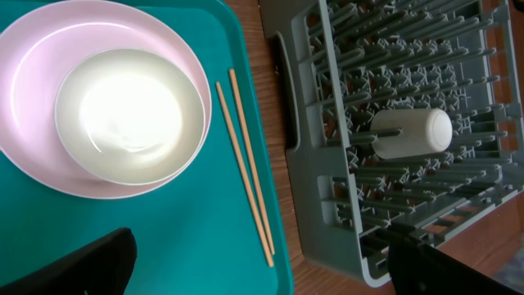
Question: When adding a border on one side to centre the dish rack near x=381, y=54, which side gets the border, right or left?
Answer: right

Question: Poking the dish rack near x=381, y=54 so it moves away from the image's vertical centre line: right or left side?
Answer: left

